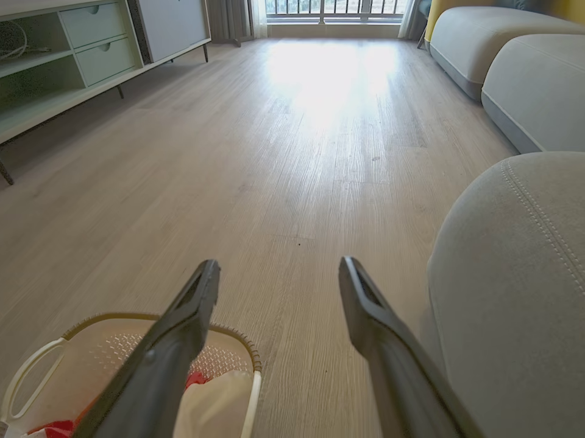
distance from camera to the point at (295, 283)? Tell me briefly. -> Seen from the camera, the point at (295, 283) lies at a depth of 0.674 metres.
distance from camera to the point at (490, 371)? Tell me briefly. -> Seen from the camera, the point at (490, 371) lies at a depth of 0.322 metres.
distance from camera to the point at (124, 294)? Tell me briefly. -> Seen from the camera, the point at (124, 294) lies at a depth of 0.653 metres.
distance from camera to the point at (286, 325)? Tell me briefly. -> Seen from the camera, the point at (286, 325) lies at a depth of 0.593 metres.
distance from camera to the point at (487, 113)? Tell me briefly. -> Seen from the camera, the point at (487, 113) lies at a depth of 1.329 metres.
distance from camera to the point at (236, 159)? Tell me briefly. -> Seen from the camera, the point at (236, 159) lies at a depth of 1.132 metres.
